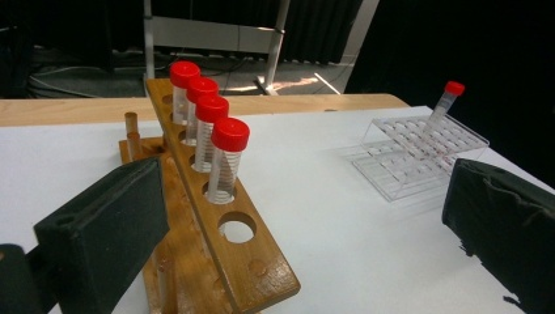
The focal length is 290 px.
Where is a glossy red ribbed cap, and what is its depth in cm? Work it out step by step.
Pixel: (212, 105)
Endpoints: (196, 108), (228, 108)
Apparent span = 228 - 196 = 32 px
True span: about 1.9 cm
Depth = focal length * true span / apparent span = 290 * 1.9 / 32 = 17.2 cm
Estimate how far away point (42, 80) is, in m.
1.467
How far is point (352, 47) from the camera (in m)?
2.759
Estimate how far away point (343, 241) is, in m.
0.286
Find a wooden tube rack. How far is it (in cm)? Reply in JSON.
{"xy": [236, 278], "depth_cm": 14.2}
